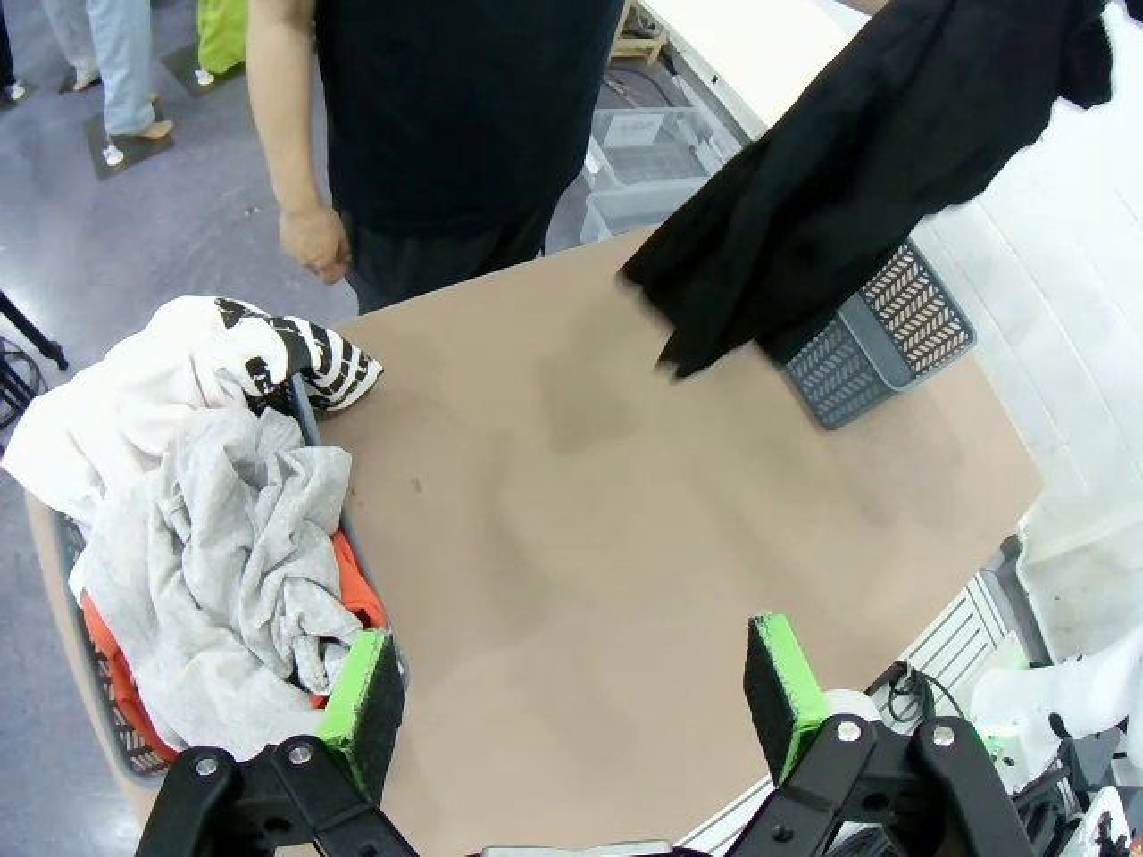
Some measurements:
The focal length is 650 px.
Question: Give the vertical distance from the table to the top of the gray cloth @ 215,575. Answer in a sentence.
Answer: Measured up from the table, the highest point of the gray cloth @ 215,575 is at 19.6 cm.

